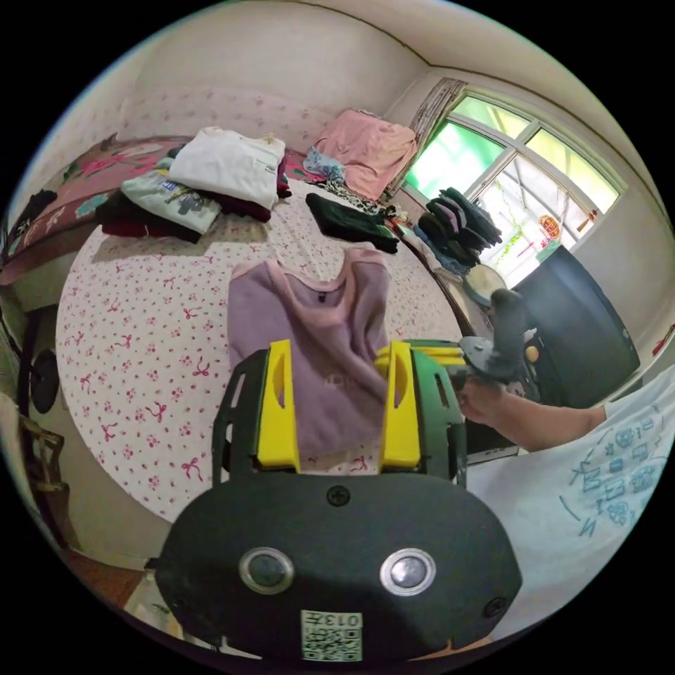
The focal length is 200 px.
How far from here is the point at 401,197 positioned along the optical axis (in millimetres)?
1634

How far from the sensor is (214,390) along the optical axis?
0.807ft

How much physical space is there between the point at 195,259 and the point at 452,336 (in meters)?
0.824

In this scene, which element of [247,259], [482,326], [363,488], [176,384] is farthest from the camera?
[482,326]

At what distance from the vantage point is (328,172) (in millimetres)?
1304

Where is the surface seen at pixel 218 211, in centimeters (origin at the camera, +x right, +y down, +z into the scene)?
(-29.0, -31.2, 35.5)

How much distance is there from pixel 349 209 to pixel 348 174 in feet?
3.925

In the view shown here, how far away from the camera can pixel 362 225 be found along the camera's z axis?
702mm

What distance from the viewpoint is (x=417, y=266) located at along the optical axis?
0.869 meters

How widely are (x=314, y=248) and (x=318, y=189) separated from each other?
24.81 inches

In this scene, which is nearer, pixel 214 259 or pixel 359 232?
pixel 214 259

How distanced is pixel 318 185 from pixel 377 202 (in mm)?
791

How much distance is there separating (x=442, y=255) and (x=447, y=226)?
0.152 meters

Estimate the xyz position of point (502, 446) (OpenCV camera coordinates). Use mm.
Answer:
(795, 510, 696)

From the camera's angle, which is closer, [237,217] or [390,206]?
[237,217]

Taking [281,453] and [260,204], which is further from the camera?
[260,204]

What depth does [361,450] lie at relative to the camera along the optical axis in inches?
11.71

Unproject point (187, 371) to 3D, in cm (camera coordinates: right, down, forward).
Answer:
(-22.5, 4.2, 23.7)

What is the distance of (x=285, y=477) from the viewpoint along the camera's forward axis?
0.050m

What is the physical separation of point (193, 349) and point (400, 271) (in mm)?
727

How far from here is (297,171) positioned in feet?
3.865

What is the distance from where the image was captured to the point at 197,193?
29.8 centimetres

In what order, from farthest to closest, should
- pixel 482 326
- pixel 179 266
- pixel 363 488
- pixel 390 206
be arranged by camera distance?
pixel 390 206 > pixel 482 326 > pixel 179 266 > pixel 363 488
